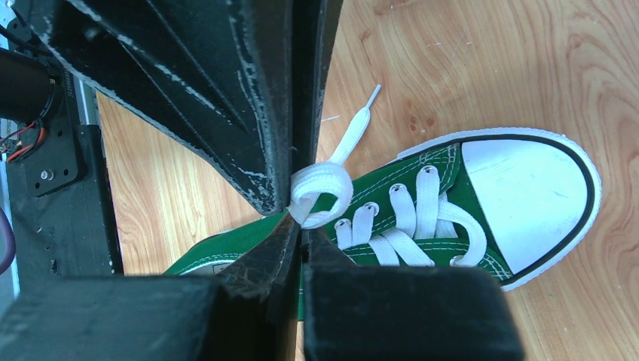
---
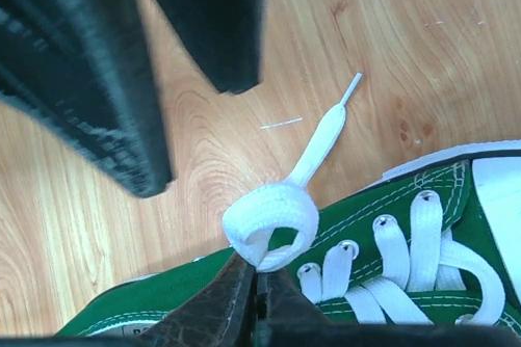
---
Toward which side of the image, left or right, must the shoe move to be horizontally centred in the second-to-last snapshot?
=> Left
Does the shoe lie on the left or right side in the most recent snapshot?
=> Right
